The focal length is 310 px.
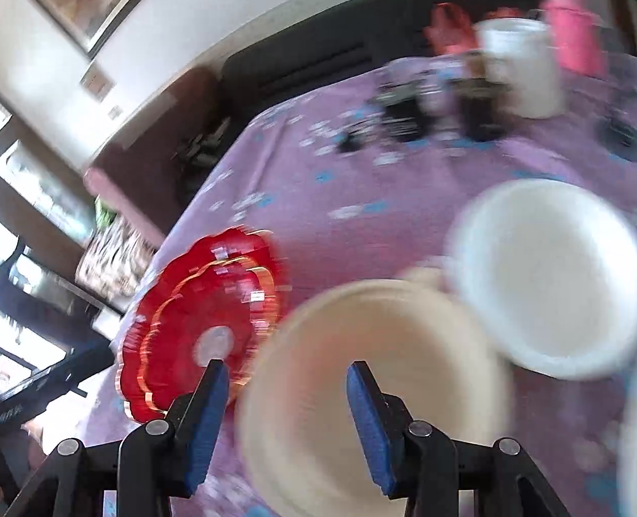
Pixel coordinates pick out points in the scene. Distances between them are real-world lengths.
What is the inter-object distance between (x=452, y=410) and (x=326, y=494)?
3.41 inches

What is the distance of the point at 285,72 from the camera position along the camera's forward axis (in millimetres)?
1328

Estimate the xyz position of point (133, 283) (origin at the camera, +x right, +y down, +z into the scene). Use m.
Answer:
(-1.209, 0.143, 1.788)

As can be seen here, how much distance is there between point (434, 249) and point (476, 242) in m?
0.064

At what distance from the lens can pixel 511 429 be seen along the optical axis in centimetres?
13.5

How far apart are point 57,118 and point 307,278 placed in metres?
3.265

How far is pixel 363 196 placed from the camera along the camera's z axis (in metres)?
0.317

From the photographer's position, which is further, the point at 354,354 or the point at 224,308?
the point at 224,308

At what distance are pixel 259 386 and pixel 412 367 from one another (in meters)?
0.096

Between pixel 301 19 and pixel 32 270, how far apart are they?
3.205m

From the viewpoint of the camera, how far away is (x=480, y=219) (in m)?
0.178

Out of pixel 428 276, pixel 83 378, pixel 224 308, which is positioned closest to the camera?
pixel 83 378

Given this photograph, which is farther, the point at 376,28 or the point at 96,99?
the point at 96,99

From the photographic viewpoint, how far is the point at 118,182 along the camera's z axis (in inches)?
43.56

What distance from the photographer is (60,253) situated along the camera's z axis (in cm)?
228.9

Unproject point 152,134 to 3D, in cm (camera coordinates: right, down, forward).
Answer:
(-75.5, -60.5, 123.4)

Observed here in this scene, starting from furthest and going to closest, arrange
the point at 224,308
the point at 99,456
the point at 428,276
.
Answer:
1. the point at 224,308
2. the point at 428,276
3. the point at 99,456

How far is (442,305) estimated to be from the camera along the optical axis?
0.155m

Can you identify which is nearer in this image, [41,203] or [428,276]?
[428,276]

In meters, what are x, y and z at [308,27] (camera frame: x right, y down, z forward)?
(-0.011, -1.082, 1.160)

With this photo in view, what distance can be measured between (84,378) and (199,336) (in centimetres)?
14.7

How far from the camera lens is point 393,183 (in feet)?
1.014

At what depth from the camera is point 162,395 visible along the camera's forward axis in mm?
245
